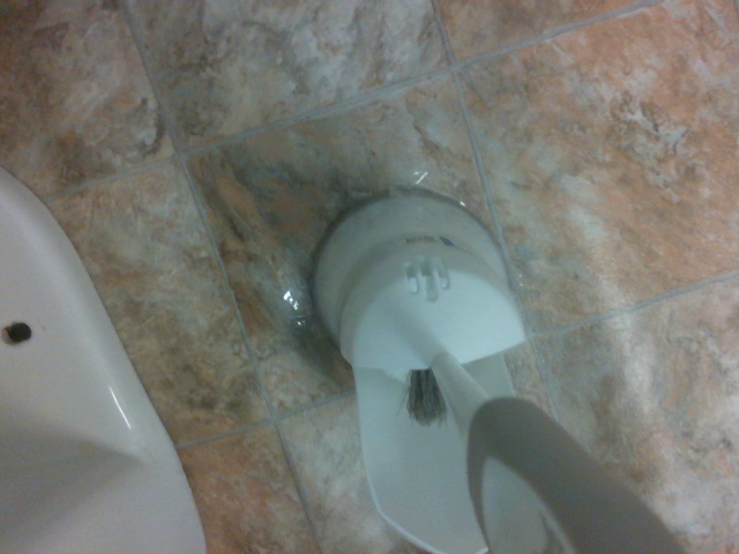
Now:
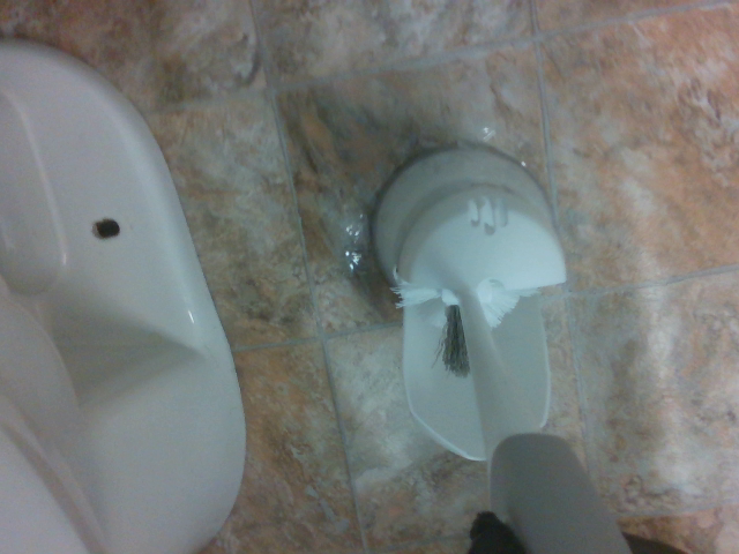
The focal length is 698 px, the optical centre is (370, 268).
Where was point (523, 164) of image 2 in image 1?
[462, 204]
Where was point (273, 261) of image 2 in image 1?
[209, 341]
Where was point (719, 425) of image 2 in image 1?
[716, 454]
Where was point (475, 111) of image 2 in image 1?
[403, 154]
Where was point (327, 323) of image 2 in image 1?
[278, 402]
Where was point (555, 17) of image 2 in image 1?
[472, 47]
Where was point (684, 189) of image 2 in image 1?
[635, 208]
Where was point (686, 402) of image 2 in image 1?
[676, 435]
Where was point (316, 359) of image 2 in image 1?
[270, 443]
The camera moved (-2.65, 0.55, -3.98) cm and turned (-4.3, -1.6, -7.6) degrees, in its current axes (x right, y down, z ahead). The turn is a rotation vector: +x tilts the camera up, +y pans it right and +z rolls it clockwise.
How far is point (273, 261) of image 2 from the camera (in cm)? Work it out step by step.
Same point in image 1: (209, 341)
Lens distortion: small
With the camera's turn undone = (209, 341) rotated by (4.3, 1.6, 7.6) degrees = (225, 268)
Disparity in x = 225 − 273 = -48 px
Pixels from centre = 225 − 370 = -145 px
Depth = (focal length × move right − pixels from centre × move ahead) ÷ disparity = (698 × (-2.65) − (-145) × (-3.98)) ÷ (-48) = (-1849.7 − 577.1) ÷ (-48) = -2426.8 ÷ (-48) = 50.6 cm
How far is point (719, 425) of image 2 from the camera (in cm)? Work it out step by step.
Same point in image 1: (716, 454)
Lens distortion: small
With the camera's turn undone = (716, 454) rotated by (4.3, 1.6, 7.6) degrees = (709, 446)
Disparity in y = 446 − 425 = 21 px
Pixels from centre = 446 − 268 = 178 px
Depth = (focal length × move down − pixels from centre × move ahead) ÷ disparity = (698 × 0.55 − 178 × (-3.98)) ÷ 21 = (383.9 − (-708.44)) ÷ 21 = 1092.34 ÷ 21 = 52.0 cm
